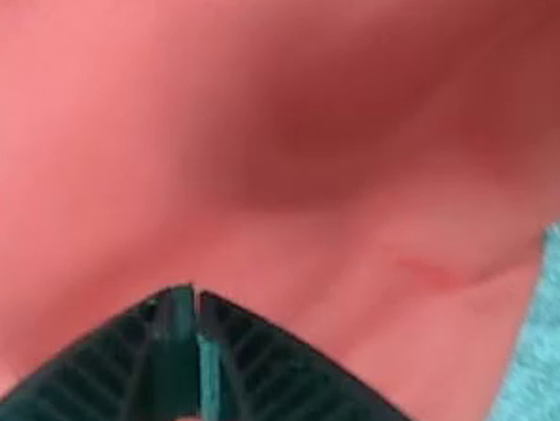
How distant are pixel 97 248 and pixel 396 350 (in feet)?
0.263

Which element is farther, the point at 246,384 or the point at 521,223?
the point at 521,223

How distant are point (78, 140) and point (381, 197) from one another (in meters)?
0.057

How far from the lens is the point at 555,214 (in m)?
0.171

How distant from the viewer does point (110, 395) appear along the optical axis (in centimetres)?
10.6

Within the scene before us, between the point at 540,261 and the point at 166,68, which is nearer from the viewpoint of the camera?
the point at 166,68

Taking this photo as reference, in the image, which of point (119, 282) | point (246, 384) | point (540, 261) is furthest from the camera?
point (540, 261)

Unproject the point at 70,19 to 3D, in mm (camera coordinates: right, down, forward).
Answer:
(-31, -28, 122)

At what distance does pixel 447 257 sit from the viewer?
6.86 inches

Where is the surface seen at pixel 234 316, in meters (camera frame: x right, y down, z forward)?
(-0.007, 0.015, 0.124)

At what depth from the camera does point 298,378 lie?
0.356 feet

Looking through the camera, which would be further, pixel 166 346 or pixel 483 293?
pixel 483 293

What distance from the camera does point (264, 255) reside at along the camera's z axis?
0.159 m

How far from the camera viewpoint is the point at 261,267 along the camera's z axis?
162 mm

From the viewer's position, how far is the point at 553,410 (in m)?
0.210

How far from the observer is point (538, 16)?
0.129 metres

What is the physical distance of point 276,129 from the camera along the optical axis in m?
0.133

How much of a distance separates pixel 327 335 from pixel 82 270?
0.200 feet

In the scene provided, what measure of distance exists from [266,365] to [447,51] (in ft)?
0.179

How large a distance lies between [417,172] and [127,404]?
0.074 m

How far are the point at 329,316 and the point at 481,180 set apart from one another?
0.153 feet

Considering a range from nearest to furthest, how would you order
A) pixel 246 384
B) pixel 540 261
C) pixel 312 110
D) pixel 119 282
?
pixel 246 384
pixel 312 110
pixel 119 282
pixel 540 261

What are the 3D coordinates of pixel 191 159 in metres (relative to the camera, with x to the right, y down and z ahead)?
(-0.014, -0.008, 0.135)
